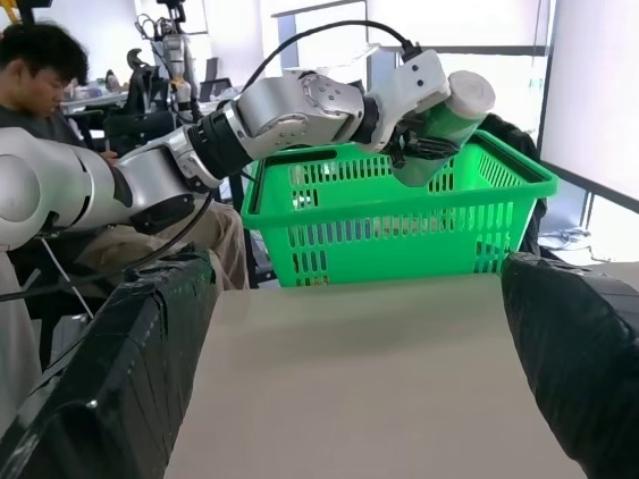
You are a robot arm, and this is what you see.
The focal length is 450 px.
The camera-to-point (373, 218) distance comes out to 543 millimetres.
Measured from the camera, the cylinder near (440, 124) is 432 millimetres away.
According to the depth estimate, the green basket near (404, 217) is 547 millimetres from the camera.
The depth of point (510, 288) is 97 millimetres.
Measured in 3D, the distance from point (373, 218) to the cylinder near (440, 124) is 149 millimetres.
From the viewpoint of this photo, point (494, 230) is 567 millimetres away.
